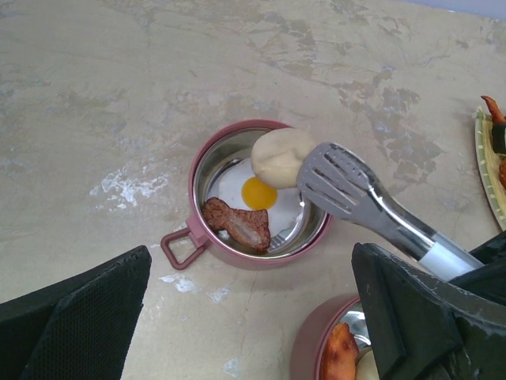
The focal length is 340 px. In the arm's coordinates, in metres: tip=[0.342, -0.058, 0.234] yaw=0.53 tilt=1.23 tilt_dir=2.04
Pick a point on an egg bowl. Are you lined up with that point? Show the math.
Egg bowl: at (224, 150)
Where the gripper would land if lowered vertically: (225, 294)
Gap right in the image: about -0.012 m
Gap up in the image: about 0.142 m
Image right, in the arm's axes = (cos(yaw), sin(yaw)) = (cos(0.53), sin(0.53)) = (0.863, 0.506)
Image up, in the arm's axes = (-sin(yaw), cos(yaw)) = (-0.506, 0.863)
Move = gap right * image right + gap up * image up = -0.012 * (0.863, 0.506) + 0.142 * (-0.506, 0.863) = (-0.082, 0.116) m
Goal = tip + move = (0.342, -0.058) + (-0.082, 0.116) = (0.260, 0.058) m
Distance to move = sqrt((-0.082)^2 + 0.116^2) = 0.142 m
Lined up (within 0.02 m)? 0.142 >= 0.02, so no
